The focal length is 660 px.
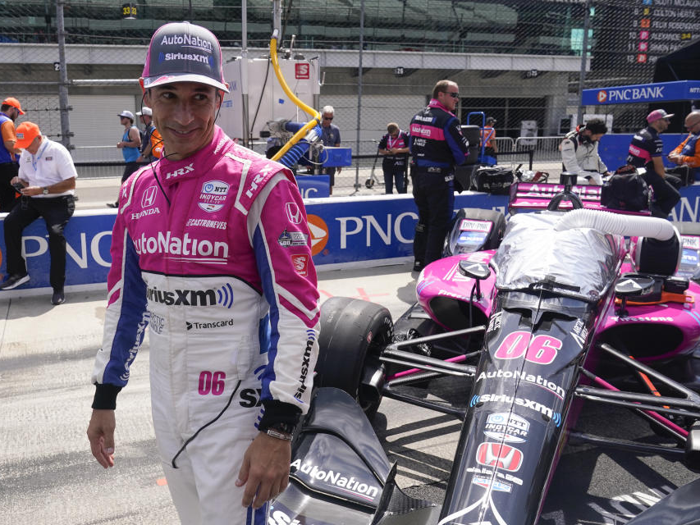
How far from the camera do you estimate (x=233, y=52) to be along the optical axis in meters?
19.0

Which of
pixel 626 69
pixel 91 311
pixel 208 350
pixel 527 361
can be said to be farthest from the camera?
pixel 626 69

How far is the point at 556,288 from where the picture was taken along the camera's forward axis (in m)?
3.07

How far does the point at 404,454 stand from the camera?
11.8ft

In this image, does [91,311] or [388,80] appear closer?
[91,311]

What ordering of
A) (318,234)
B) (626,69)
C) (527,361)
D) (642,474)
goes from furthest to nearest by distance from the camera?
(626,69) → (318,234) → (642,474) → (527,361)

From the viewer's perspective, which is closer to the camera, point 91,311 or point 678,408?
point 678,408

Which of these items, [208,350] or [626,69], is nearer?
[208,350]

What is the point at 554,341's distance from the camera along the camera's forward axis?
9.42 ft

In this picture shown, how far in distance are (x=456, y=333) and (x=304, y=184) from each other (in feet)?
20.9

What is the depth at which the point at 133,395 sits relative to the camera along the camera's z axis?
167 inches

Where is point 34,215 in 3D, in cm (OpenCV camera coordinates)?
(-295, -44, 613)

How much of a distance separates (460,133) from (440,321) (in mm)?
3032

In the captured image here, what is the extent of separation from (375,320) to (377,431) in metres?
0.71

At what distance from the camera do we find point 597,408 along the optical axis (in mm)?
4181

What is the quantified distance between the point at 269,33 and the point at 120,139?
5.55 m

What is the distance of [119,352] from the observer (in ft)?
6.43

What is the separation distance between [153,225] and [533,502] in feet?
5.31

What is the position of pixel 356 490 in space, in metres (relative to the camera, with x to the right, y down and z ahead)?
(0.03, 0.92, 2.68)

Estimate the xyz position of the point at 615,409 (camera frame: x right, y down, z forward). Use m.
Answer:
(1.66, 0.92, 4.20)

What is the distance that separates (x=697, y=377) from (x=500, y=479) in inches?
76.2

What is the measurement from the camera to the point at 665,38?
68.6 ft

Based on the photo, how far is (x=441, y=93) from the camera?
22.6ft
